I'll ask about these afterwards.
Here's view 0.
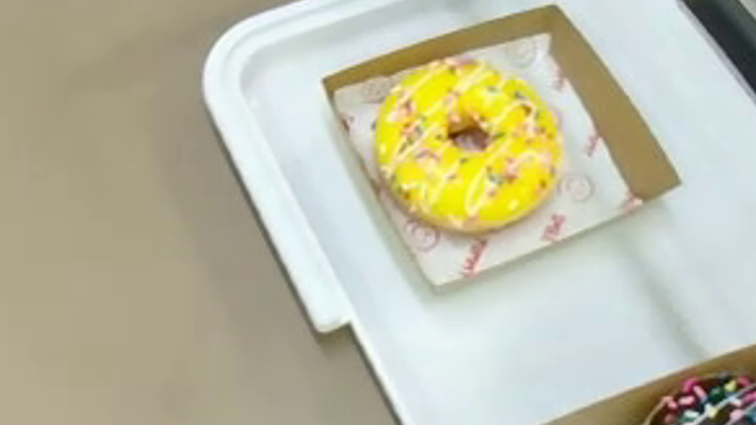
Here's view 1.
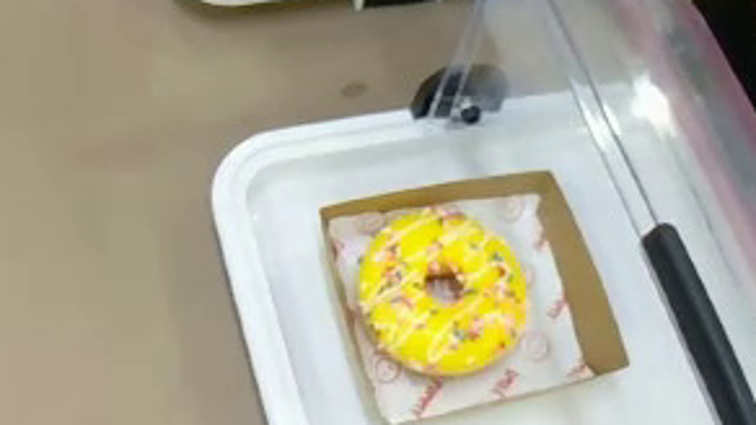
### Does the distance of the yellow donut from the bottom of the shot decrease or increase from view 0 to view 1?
decrease

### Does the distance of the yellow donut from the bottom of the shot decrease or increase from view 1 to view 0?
increase

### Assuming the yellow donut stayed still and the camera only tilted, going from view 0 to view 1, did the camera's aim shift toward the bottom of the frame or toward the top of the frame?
toward the top of the frame

